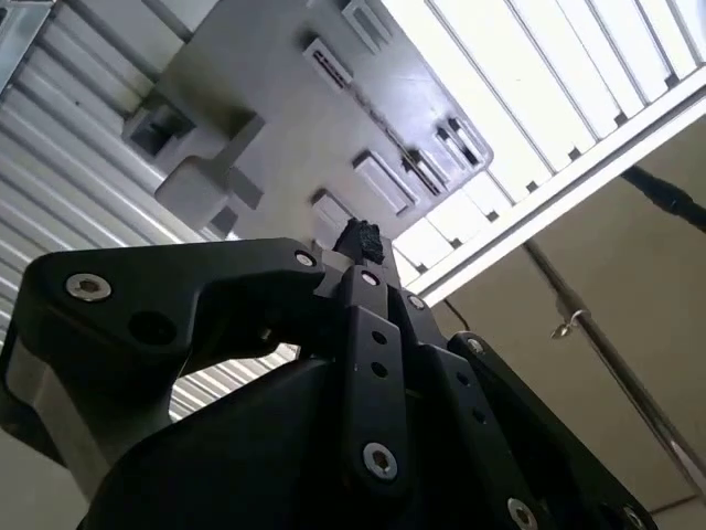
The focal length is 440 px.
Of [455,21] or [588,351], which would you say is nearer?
[455,21]

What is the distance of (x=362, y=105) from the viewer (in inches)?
12.74

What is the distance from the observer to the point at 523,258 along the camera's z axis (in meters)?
1.314

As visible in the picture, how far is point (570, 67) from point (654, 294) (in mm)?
1330

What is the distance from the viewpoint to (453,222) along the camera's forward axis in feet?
1.256

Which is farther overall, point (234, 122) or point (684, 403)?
point (684, 403)

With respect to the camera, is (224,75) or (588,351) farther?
(588,351)

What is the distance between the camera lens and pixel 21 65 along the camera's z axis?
31.5cm

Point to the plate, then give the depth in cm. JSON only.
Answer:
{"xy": [288, 110], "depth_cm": 32.6}

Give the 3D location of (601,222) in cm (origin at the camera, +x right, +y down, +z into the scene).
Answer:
(71.1, -11.8, 123.2)

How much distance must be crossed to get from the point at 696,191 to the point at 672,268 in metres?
0.249

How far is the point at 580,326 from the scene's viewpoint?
1.722ft

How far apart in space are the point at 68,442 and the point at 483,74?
13.15 inches

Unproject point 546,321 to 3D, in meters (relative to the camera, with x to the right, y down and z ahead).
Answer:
(0.649, 0.192, 1.449)

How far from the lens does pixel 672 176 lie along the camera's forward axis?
1.165 meters

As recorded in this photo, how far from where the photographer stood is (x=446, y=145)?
337 mm

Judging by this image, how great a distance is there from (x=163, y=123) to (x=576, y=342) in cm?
153.7

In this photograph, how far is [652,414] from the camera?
419 mm
